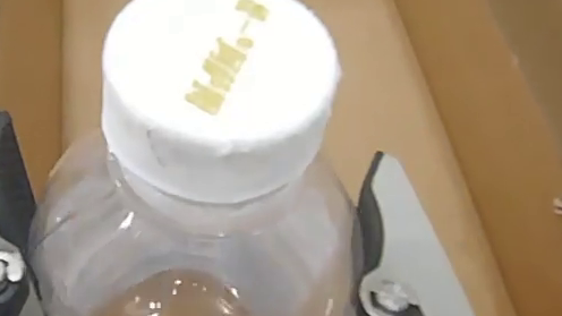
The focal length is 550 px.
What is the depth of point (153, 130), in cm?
7.4
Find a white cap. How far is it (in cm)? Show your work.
Position in the image: (219, 73)
Edges: (102, 61), (329, 116)
Size in the image = √((329 − 102)² + (116 − 61)²) = 234 px
True size ≈ 3.3 cm
Depth = focal length × true size / size in the image = 550 × 3.3 / 234 = 7.8 cm
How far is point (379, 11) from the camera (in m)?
0.323
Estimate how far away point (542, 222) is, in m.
0.217
